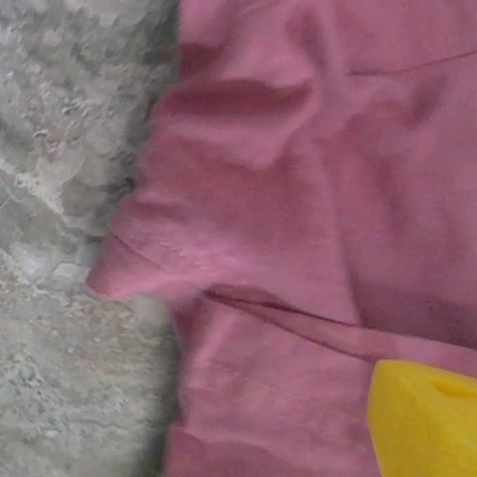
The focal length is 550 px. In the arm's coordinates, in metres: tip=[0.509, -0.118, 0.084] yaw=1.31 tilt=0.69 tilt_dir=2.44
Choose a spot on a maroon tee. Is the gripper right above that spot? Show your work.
Maroon tee: at (382, 128)
Where the gripper would land: (100, 349)
Gap right in the picture ≈ 0.094 m
Gap up in the picture ≈ 0.068 m
Picture right, in the arm's axes = (cos(yaw), sin(yaw)) = (cos(1.31), sin(1.31)) = (0.258, 0.966)
Picture up, in the arm's axes = (-sin(yaw), cos(yaw)) = (-0.966, 0.258)
Move = gap right * picture right + gap up * picture up = 0.094 * (0.258, 0.966) + 0.068 * (-0.966, 0.258) = (-0.041, 0.108) m
Target = tip + move = (0.509, -0.118) + (-0.041, 0.108) = (0.468, -0.010) m
Distance to move = sqrt((-0.041)^2 + 0.108^2) = 0.116 m
Lined up (within 0.02 m)? 0.116 >= 0.02, so no
